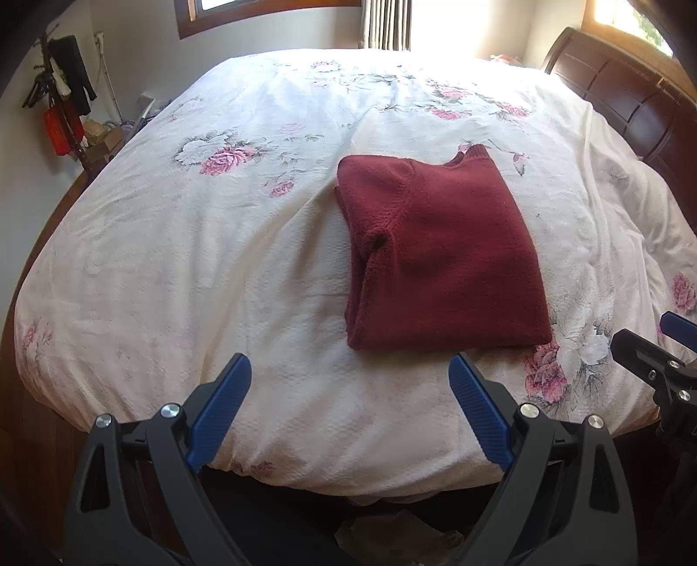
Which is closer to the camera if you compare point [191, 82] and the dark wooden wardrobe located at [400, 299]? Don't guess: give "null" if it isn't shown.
null

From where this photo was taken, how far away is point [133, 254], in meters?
Looking through the camera, point [133, 254] is about 0.31 meters away.

